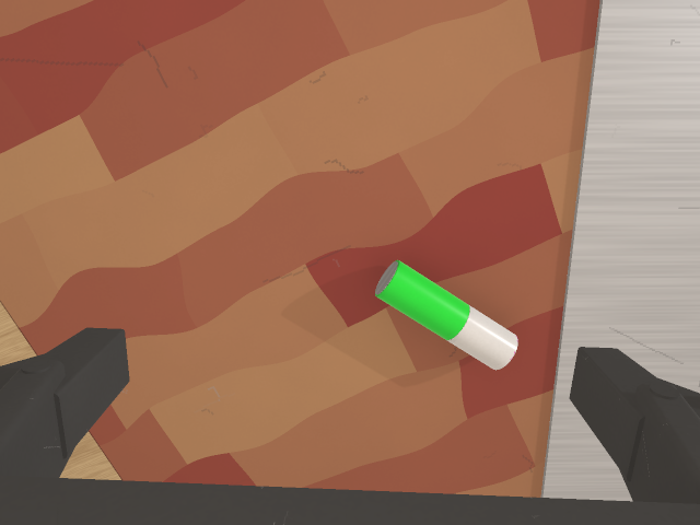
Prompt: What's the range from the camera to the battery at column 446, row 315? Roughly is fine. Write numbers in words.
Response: Seventeen centimetres.

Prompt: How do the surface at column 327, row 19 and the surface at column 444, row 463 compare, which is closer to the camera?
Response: The surface at column 327, row 19.

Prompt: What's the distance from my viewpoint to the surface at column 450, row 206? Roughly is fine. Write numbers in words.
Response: Eighteen centimetres.

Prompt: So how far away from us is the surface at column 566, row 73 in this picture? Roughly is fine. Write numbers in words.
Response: Seventeen centimetres.

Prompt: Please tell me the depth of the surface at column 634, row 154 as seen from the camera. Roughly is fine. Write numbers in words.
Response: Seventeen centimetres.

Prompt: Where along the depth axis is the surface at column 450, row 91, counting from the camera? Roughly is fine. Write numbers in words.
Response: Seventeen centimetres.

